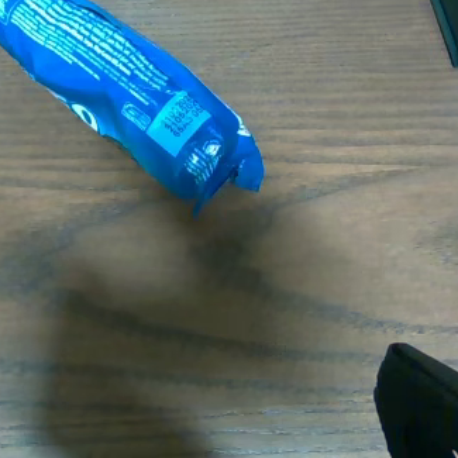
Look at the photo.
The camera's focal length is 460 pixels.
right of the claw: the blue packet seen at 120,82?
Answer:
no
In its own camera frame, must the tool tip rise or drop to point straight at the blue packet seen at 120,82?
Answer:
up
